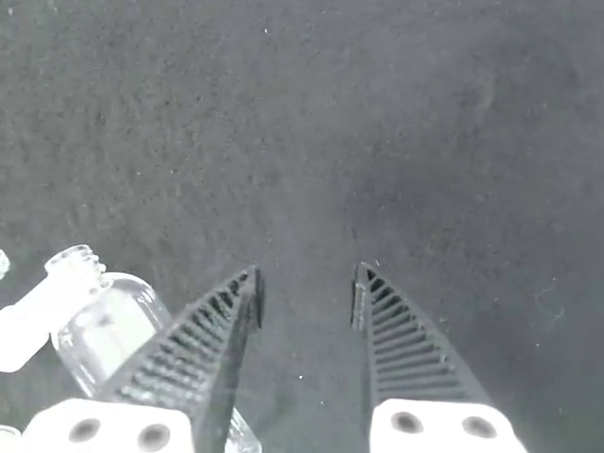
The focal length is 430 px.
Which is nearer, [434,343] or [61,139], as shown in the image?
[434,343]

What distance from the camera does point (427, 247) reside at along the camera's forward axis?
0.197 metres

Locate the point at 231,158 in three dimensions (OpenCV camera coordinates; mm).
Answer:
(-31, -30, 201)

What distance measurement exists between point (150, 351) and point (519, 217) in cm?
17.2

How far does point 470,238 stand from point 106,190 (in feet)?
0.559

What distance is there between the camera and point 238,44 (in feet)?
0.678

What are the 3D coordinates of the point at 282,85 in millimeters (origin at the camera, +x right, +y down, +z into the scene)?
(-7, -65, 204)

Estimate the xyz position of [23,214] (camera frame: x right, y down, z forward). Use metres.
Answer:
(-0.127, -0.003, 0.200)

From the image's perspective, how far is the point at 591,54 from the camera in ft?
0.671

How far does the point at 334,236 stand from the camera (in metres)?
0.197

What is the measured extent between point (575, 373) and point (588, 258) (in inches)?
2.04

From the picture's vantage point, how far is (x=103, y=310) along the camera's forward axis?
0.168 m

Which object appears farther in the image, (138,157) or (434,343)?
(138,157)

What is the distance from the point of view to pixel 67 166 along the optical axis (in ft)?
0.663

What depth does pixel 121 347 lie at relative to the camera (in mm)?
166

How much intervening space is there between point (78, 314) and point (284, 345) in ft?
0.282

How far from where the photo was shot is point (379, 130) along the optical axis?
7.96 inches

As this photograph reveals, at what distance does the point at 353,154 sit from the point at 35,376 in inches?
6.96

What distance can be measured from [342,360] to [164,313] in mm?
80

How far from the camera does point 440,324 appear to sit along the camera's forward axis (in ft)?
0.633
